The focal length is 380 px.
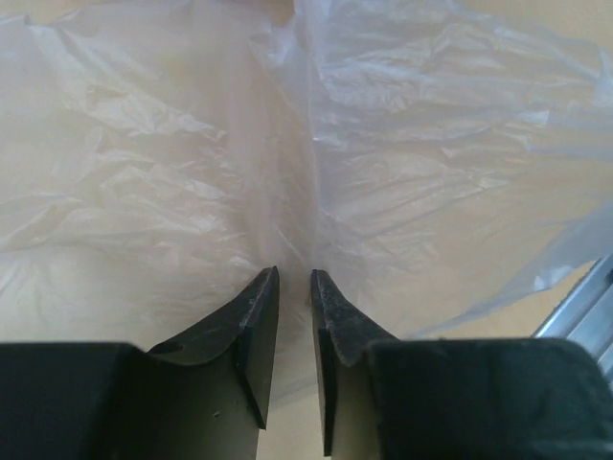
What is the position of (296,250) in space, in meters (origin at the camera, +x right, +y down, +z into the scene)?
(-0.003, 0.008, 0.159)

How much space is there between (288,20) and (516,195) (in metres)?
0.136

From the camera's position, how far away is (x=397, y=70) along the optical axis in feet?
0.543

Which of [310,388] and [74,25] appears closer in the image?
[74,25]

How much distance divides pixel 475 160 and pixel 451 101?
30 mm

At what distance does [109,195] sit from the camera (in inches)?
5.37

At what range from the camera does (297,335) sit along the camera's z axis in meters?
0.161

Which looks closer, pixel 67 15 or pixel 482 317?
pixel 67 15

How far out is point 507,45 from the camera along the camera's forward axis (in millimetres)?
180

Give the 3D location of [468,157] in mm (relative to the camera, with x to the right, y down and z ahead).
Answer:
(79, -35, 176)

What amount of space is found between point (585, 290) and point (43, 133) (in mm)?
268

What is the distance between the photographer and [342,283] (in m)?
0.163

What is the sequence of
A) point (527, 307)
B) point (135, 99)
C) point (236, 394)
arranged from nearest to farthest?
point (236, 394) < point (135, 99) < point (527, 307)

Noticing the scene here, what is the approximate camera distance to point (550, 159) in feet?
0.615

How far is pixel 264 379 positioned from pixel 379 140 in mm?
110

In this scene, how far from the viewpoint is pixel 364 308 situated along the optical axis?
0.166 metres

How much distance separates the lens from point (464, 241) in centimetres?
17.8
